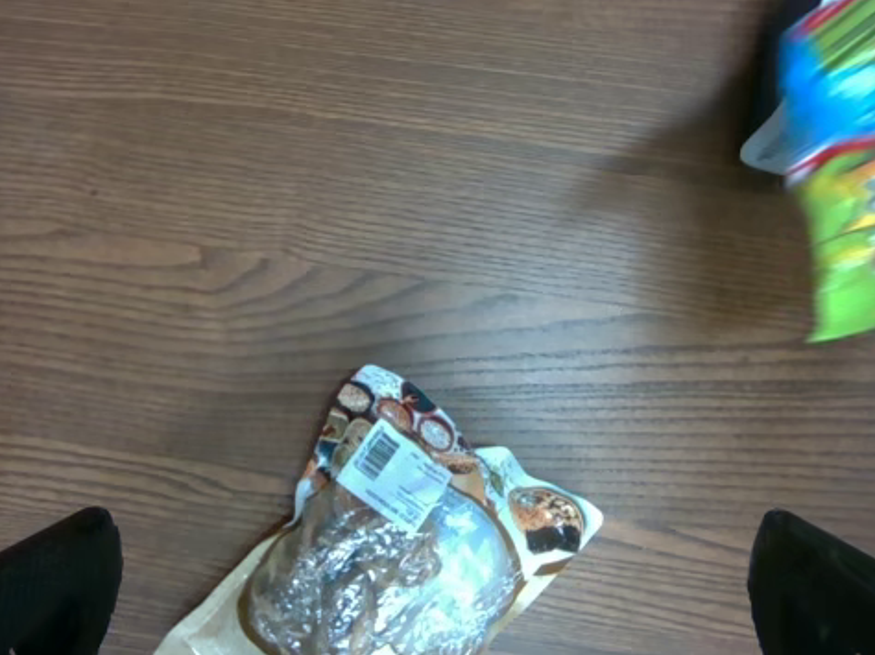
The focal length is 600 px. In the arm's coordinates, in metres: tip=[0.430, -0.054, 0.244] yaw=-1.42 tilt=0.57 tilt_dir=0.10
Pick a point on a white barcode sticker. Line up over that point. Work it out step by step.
White barcode sticker: pixel (390, 476)
Where the gripper would land: (413, 442)
Error right in the image ≈ -0.012 m
Error up in the image ≈ -0.017 m
Image right, in the arm's axes = (cos(yaw), sin(yaw)) = (cos(-1.42), sin(-1.42)) = (0.150, -0.989)
Image up, in the arm's axes = (-sin(yaw), cos(yaw)) = (0.989, 0.150)
Move = error right × image right + error up × image up = -0.012 × (0.150, -0.989) + (-0.017) × (0.989, 0.150) = (-0.019, 0.009) m
Goal = tip + move = (0.430, -0.054) + (-0.019, 0.009) = (0.411, -0.045) m
Length of the move = √((-0.019)² + 0.009²) = 0.021 m
Lined up to begin with (within 0.02 m)? 0.021 ≥ 0.02, so no
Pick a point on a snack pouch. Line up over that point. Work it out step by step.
Snack pouch: pixel (427, 541)
Where the gripper would land: (413, 442)
Error right in the image ≈ 0.008 m
Error up in the image ≈ -0.049 m
Image right, in the arm's axes = (cos(yaw), sin(yaw)) = (cos(-1.42), sin(-1.42)) = (0.150, -0.989)
Image up, in the arm's axes = (-sin(yaw), cos(yaw)) = (0.989, 0.150)
Move = error right × image right + error up × image up = 0.008 × (0.150, -0.989) + (-0.049) × (0.989, 0.150) = (-0.047, -0.015) m
Goal = tip + move = (0.430, -0.054) + (-0.047, -0.015) = (0.383, -0.069) m
Length of the move = √((-0.047)² + (-0.015)²) = 0.049 m
Lined up to begin with (within 0.02 m)? 0.049 ≥ 0.02, so no
